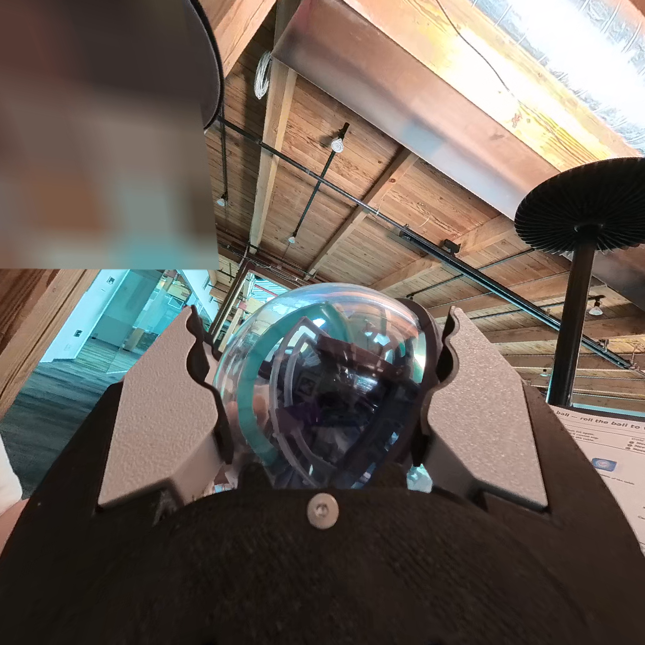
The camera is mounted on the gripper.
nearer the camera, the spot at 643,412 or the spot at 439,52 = spot at 439,52
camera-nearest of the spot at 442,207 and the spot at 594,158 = spot at 594,158
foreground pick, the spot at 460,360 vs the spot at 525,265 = spot at 460,360
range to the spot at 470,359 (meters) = 0.09
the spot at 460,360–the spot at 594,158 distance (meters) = 2.37
